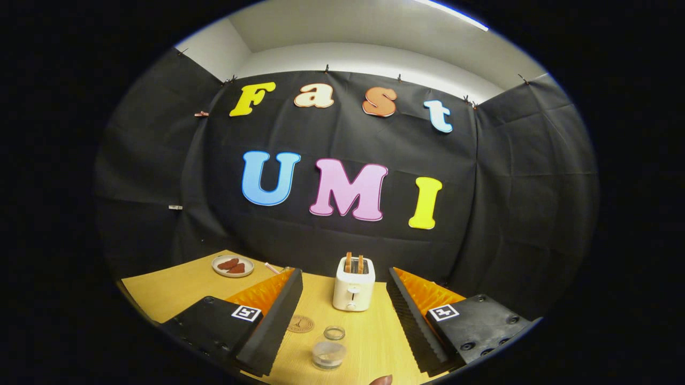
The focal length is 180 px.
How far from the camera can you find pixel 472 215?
2.633ft

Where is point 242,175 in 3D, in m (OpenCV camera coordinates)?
(-0.569, -0.151, 0.821)

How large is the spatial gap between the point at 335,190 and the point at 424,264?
2.103 ft

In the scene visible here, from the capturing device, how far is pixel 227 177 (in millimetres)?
821

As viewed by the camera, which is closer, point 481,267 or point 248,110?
point 481,267

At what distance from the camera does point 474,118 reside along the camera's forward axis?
0.852 metres

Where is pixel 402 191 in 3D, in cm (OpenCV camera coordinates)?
(26.3, -4.6, 82.3)

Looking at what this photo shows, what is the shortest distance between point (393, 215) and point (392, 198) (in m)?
0.097

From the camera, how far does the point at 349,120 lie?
838 mm

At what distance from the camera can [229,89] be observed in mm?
846

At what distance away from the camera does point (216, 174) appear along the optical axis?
82.0 cm

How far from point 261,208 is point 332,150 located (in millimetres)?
487

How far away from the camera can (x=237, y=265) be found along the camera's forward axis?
0.625 m

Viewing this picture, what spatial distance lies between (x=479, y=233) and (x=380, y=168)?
0.687 meters

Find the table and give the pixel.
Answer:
(171,291)

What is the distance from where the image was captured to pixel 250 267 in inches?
25.35
